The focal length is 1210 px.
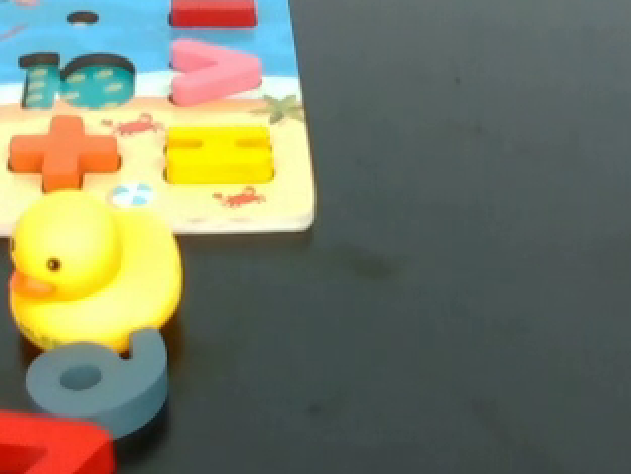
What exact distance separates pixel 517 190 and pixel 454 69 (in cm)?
7.4

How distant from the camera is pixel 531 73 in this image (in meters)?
0.42

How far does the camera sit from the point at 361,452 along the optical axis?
0.908ft

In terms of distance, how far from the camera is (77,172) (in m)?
0.34

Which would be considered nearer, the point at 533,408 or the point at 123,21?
the point at 533,408

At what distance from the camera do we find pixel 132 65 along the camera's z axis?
40.5 cm

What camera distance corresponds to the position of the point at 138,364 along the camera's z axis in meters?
0.28

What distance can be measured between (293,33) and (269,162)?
9.1 centimetres

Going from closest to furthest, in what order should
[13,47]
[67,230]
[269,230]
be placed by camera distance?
[67,230], [269,230], [13,47]

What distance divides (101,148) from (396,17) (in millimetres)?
146

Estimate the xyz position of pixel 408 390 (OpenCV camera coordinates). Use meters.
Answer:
(0.023, 0.037, 0.294)

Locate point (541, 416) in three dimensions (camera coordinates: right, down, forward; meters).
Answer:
(0.054, 0.043, 0.290)

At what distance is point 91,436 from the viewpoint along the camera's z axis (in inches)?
10.22

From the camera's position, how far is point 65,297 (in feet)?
0.94

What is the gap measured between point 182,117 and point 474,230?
0.323ft

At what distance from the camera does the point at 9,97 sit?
0.38 meters

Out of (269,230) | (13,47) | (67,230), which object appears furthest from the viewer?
(13,47)

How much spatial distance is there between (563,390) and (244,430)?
3.12 inches

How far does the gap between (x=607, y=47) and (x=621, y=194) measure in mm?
93

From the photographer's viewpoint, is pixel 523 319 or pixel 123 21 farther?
pixel 123 21

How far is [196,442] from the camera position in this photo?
0.903ft

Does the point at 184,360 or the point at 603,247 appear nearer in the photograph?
the point at 184,360

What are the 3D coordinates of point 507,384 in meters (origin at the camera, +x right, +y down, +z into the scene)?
(0.047, 0.036, 0.298)
